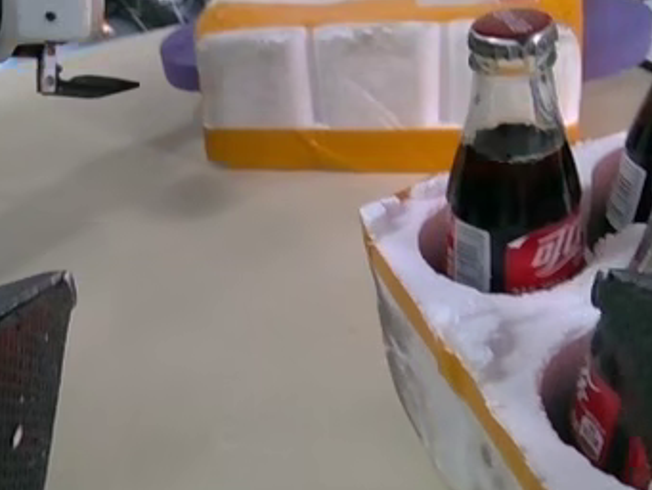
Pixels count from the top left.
Depth reading at the spot at pixel (433, 14)? A rough figure will do. Tell me briefly. Somewhere near 0.47 m.
how far away is the spot at pixel (217, 198) from the camera in this shot
A rough figure will do. Tell me briefly. Close to 0.51 m.
Out of the spot at pixel (362, 50) and the spot at pixel (398, 412), which one is the farther away? Answer in a sentence. My answer is the spot at pixel (362, 50).
Distance of the spot at pixel (423, 113) from the lens? A rough figure will do. Tell me briefly. Roughly 0.49 m from the viewpoint.
Tell me the distance between the camera and the spot at pixel (383, 12). A rough figure will do. Answer in a sentence. The spot at pixel (383, 12) sits about 0.47 m away.
Is the spot at pixel (86, 236) nearer than 0.27 m to the camera or not? Reply YES or NO. NO.
The spot at pixel (398, 412) from the spot at pixel (423, 113), distance? A rough figure will do. Tell me briefly. Estimated: 0.22 m.
